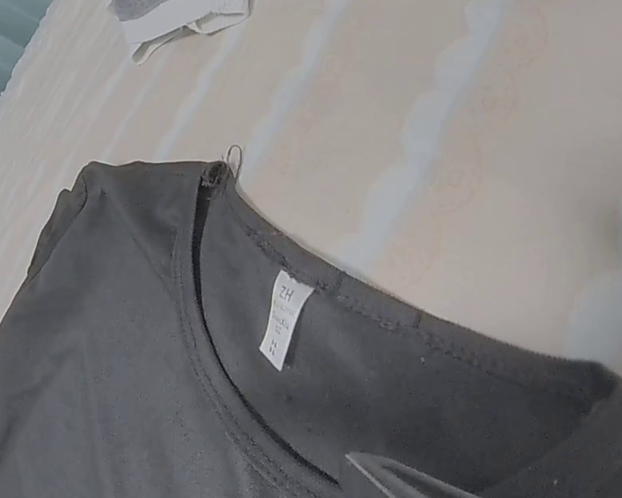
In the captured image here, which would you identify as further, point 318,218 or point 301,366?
point 318,218

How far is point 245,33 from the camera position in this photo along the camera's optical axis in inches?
9.41

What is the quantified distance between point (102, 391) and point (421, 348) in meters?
0.163

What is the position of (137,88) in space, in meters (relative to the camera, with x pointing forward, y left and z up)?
(0.304, 0.131, 0.132)

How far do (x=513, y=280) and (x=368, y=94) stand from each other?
0.092 meters

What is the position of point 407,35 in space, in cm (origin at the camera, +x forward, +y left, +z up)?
(17.0, -4.4, 8.6)

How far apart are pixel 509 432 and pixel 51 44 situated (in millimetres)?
832

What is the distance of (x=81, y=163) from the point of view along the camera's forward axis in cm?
32.0

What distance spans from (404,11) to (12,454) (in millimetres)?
359

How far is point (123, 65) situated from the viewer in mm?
338

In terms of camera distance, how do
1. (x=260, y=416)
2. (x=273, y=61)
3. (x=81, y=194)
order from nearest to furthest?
1. (x=260, y=416)
2. (x=273, y=61)
3. (x=81, y=194)

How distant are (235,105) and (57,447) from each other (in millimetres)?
226

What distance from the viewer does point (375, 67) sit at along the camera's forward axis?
17.5 centimetres

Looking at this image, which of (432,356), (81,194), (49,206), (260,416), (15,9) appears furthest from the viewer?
(15,9)

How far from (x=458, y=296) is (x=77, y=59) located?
53.0 cm

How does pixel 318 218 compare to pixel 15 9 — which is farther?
pixel 15 9

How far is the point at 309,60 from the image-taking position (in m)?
0.199

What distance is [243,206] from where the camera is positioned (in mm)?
183

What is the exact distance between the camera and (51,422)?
212 millimetres

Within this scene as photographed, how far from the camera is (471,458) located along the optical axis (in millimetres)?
107

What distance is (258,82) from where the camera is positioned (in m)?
0.215

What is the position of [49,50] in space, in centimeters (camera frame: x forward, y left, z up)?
(60.5, 44.1, 37.3)

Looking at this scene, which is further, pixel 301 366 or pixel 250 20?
pixel 250 20
